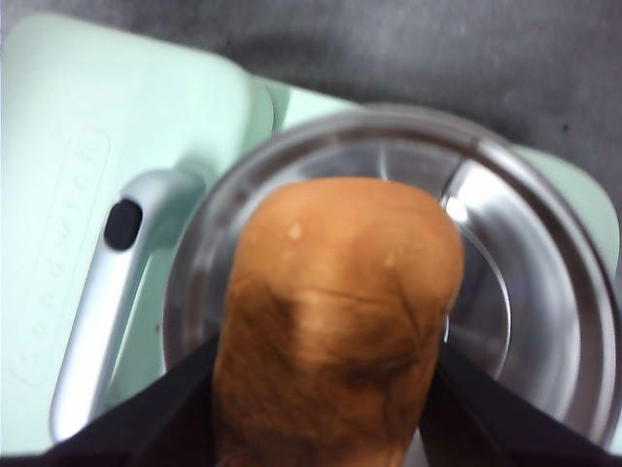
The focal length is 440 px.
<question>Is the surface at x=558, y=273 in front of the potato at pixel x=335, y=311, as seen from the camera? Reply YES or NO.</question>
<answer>NO</answer>
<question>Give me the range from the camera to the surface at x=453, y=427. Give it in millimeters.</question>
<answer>84 millimeters</answer>
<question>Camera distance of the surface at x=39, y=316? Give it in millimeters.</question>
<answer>238 millimeters</answer>
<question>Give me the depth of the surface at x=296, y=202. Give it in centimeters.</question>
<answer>8.7 centimeters</answer>
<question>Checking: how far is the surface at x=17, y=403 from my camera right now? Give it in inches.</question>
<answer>9.7 inches</answer>
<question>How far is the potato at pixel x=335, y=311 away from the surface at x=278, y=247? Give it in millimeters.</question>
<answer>17 millimeters</answer>
